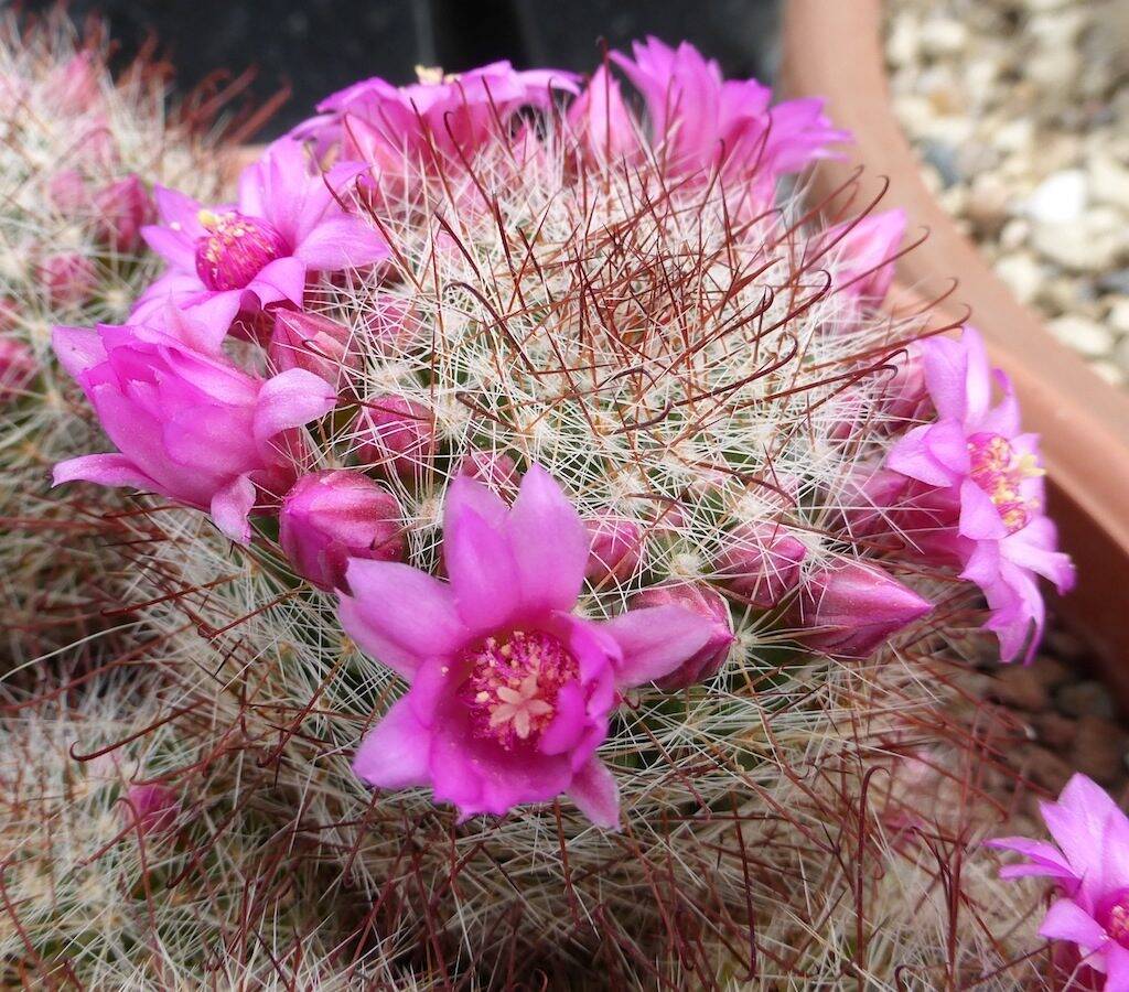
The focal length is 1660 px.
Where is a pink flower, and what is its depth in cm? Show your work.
Position in the image: (505, 659)
Edges: (498, 811), (525, 473)
Size in the image = sqrt((525 - 498)^2 + (811 - 473)^2) = 339 px
Physical size ≈ 1.8 cm
Depth = focal length * physical size / size in the image = 1660 * 1.8 / 339 = 8.8 cm
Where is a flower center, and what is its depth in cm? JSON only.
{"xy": [516, 683], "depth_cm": 9.0}
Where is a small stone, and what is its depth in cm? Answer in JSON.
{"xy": [1083, 335], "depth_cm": 16.7}
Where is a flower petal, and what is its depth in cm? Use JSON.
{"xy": [477, 562], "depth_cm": 8.7}
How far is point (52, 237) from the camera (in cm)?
13.2
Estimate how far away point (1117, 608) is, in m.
0.139
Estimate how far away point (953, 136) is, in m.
0.188
